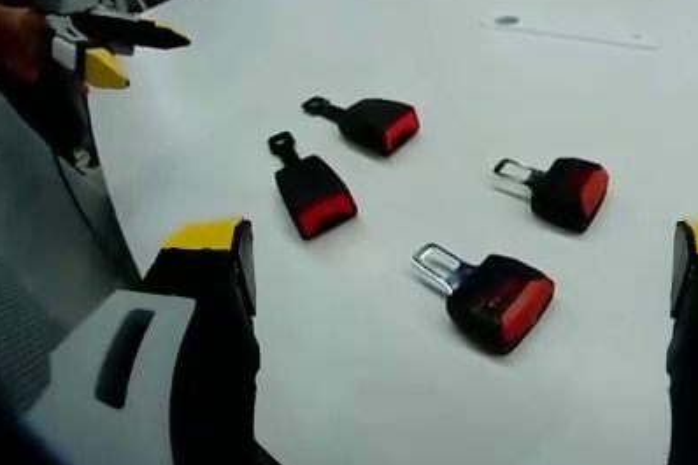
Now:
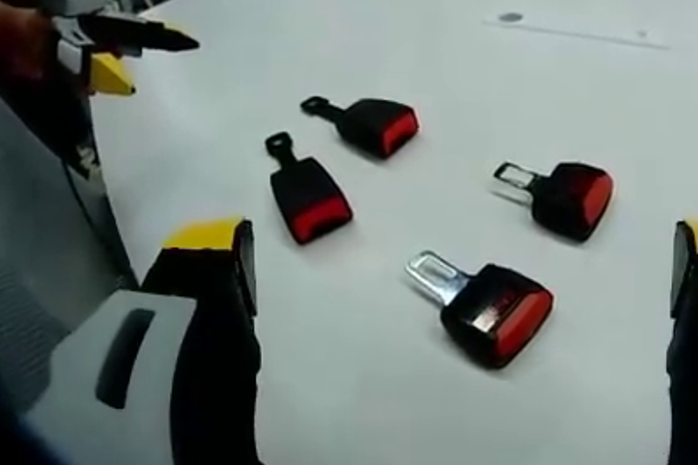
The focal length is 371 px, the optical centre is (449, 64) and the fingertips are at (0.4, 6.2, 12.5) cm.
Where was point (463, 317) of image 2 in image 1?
[467, 305]
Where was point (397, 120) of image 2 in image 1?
[398, 118]
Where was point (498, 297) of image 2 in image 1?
[502, 285]
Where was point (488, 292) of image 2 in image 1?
[491, 280]
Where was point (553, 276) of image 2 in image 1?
[553, 265]
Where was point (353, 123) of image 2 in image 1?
[355, 122]
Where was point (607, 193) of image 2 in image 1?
[603, 187]
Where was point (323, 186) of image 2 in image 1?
[327, 183]
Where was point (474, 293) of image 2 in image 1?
[477, 283]
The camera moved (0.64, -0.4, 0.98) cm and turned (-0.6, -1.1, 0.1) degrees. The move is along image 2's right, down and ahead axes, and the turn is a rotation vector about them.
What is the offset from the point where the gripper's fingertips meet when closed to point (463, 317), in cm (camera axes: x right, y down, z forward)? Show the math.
Same point in image 1: (467, 305)
Lens distortion: too large to triangulate
Depth by eye ≈ 16.0 cm
Right of the camera ≈ 0.7 cm
Down from the camera ≈ 13.2 cm
From the fingertips = (right, down, depth) − fingertips = (0.7, 13.2, 16.0) − (0.4, 6.2, 12.5) = (0.3, 7.0, 3.5) cm
Would the fingertips close on that exact spot? no
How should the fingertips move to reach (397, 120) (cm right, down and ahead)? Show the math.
Same point in image 1: (398, 118)
Lens distortion: small
Corrected for the turn = (398, 118) rotated by (0.6, 1.1, -0.1) degrees = (405, 114)
Parallax in x = 405 − 397 = 8 px, too small to triangulate
Depth by eye ≈ 33.2 cm
Right of the camera = (x − centre x) × depth / focal length = (397 − 449) × 33.2 / 371 = -4.7 cm
Down from the camera = (y − centre y) × depth / focal length = (120 − 64) × 33.2 / 371 = 5.0 cm
From the fingertips = (right, down, depth) − fingertips = (-4.7, 5.0, 33.2) − (0.4, 6.2, 12.5) = (-5.1, -1.2, 20.7) cm
Would the fingertips close on that exact spot? no
